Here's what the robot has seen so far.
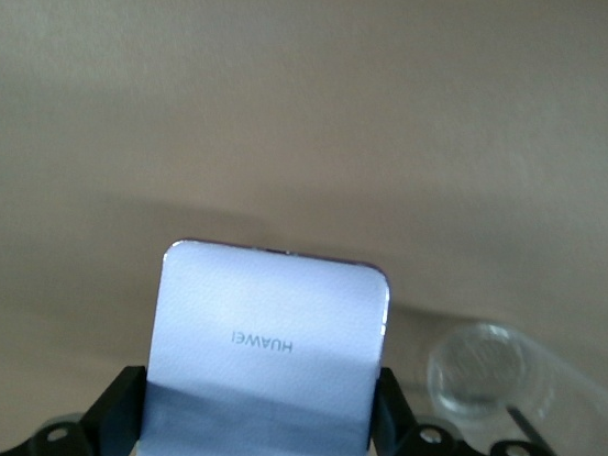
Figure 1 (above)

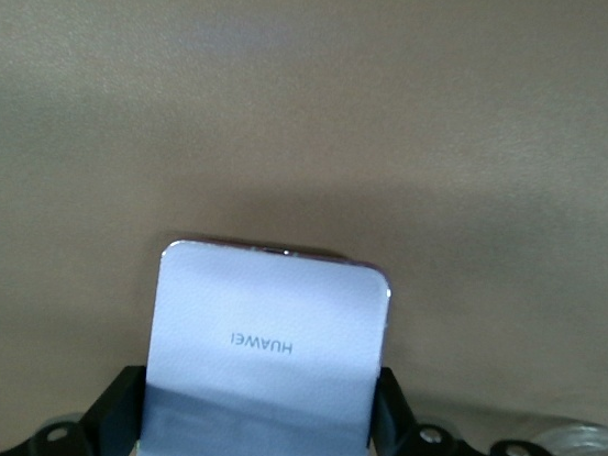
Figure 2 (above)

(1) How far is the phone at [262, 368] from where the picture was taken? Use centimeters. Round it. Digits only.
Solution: 13
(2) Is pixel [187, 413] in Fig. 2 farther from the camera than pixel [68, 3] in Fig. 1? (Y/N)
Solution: N.
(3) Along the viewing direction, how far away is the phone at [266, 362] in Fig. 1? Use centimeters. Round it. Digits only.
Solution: 14
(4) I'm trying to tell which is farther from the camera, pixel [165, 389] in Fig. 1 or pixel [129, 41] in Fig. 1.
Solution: pixel [129, 41] in Fig. 1
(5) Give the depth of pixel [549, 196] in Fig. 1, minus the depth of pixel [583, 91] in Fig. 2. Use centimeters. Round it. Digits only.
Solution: 7
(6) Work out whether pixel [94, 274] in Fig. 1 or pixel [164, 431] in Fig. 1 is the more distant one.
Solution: pixel [94, 274] in Fig. 1
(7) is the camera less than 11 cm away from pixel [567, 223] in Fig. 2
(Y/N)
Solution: N.
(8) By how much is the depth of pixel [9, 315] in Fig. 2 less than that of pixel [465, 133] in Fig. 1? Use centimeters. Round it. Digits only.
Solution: 5
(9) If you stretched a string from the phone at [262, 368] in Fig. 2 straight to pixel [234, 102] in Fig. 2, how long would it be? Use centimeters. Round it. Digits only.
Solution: 9
